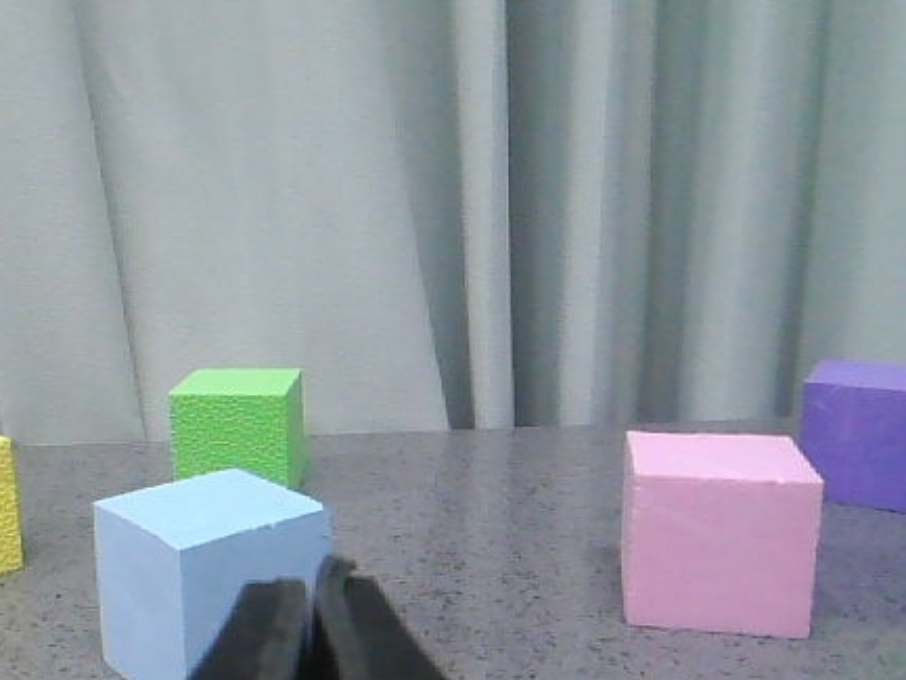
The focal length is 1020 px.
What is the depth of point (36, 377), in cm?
64.2
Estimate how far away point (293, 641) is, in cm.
10.5
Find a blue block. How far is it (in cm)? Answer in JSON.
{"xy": [208, 580], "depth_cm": 31.9}
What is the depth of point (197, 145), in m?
0.628
